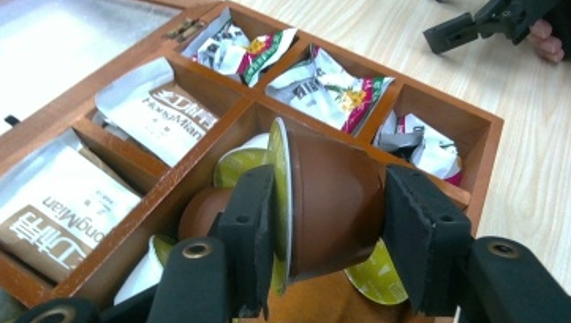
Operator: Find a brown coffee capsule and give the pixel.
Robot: (329, 208)
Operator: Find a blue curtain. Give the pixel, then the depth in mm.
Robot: no blue curtain in view
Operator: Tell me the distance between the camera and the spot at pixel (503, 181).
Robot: approx. 232 millimetres
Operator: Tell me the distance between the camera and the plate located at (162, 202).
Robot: plate not found
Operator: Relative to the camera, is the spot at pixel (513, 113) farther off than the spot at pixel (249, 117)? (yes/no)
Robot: yes
